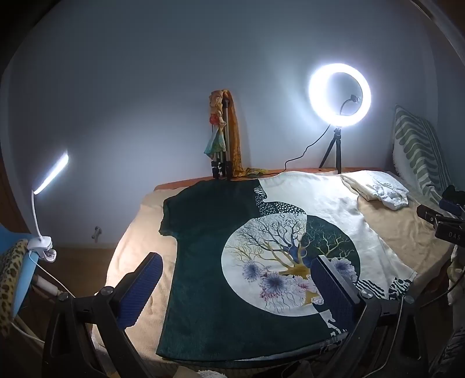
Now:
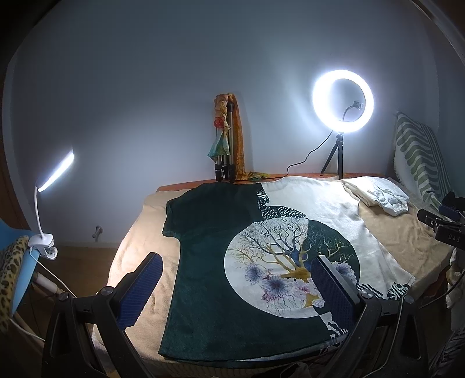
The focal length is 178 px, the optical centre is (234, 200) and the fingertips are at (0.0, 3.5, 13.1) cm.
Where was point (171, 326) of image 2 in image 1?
[169, 326]
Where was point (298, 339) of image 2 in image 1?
[298, 337]
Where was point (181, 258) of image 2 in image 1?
[178, 257]
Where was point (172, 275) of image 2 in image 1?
[169, 275]
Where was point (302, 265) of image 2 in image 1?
[301, 262]
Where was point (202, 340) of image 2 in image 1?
[200, 341]
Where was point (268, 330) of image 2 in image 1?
[267, 329]
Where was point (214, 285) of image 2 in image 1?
[212, 285]
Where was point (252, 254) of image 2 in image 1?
[250, 251]
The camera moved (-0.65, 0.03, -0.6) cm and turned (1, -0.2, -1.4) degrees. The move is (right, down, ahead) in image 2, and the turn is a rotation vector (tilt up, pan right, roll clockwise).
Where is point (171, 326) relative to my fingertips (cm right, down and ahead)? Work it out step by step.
Match in image 1: (169, 326)
Lens distortion: too large to triangulate
Depth ≈ 21.8 cm
Right of the camera ≈ -10.0 cm
Down from the camera ≈ 19.8 cm
Offset = (right, down, depth) - fingertips = (-10.0, 19.8, 21.8) - (0.0, 3.5, 13.1) = (-10.0, 16.3, 8.7) cm
Between the fingers? no
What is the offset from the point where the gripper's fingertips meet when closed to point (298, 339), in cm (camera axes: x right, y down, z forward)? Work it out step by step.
Match in image 1: (298, 337)
Lens distortion: too large to triangulate
Depth ≈ 19.3 cm
Right of the camera ≈ 9.5 cm
Down from the camera ≈ 20.5 cm
Offset = (right, down, depth) - fingertips = (9.5, 20.5, 19.3) - (0.0, 3.5, 13.1) = (9.5, 17.0, 6.2) cm
Between the fingers? no
